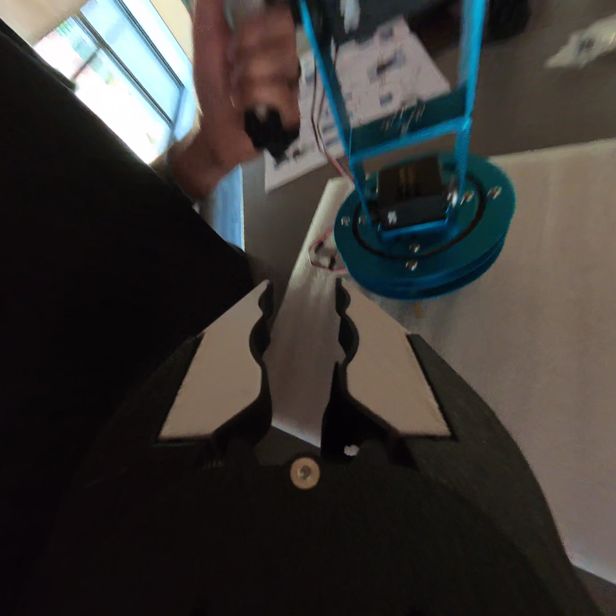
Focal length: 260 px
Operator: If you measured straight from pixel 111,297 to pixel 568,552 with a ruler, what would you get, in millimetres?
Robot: 320
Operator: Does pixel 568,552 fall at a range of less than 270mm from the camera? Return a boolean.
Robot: true
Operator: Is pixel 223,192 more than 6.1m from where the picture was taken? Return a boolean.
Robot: false
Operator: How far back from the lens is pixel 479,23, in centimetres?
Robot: 8.6
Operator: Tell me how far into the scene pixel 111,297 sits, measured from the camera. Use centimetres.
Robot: 18.6
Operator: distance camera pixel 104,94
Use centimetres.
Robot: 243.4
